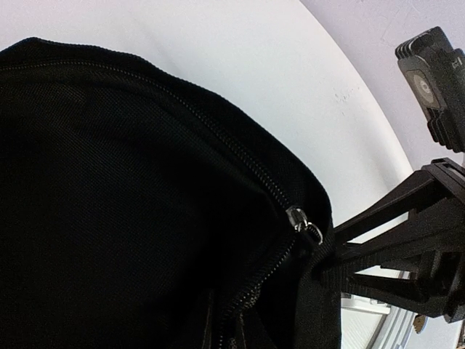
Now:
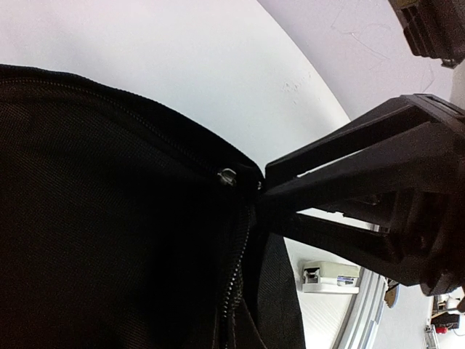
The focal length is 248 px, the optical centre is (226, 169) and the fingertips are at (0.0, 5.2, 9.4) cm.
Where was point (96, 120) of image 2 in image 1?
[153, 110]
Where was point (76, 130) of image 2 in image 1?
[132, 118]
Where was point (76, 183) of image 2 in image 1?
[127, 170]
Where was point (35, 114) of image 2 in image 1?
[91, 98]
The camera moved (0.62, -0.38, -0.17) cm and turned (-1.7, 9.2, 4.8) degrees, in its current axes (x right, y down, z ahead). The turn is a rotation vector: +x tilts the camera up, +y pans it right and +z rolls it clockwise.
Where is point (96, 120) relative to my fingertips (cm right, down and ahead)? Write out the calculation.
Same point in image 1: (153, 110)
Lens distortion: too large to triangulate
Estimated depth ≈ 9.7 cm
Right of the camera ≈ -5.6 cm
Down from the camera ≈ -2.2 cm
Offset = (right, down, depth) - fingertips = (-5.6, -2.2, 9.7) - (0.0, 5.2, 9.4) = (-5.6, -7.4, 0.3) cm
Between the fingers? no
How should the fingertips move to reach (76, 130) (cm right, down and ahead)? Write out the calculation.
Same point in image 1: (132, 118)
Lens distortion: too large to triangulate
Estimated depth ≈ 9.8 cm
Right of the camera ≈ -6.8 cm
Down from the camera ≈ -1.8 cm
Offset = (right, down, depth) - fingertips = (-6.8, -1.8, 9.8) - (0.0, 5.2, 9.4) = (-6.8, -7.0, 0.4) cm
Between the fingers? no
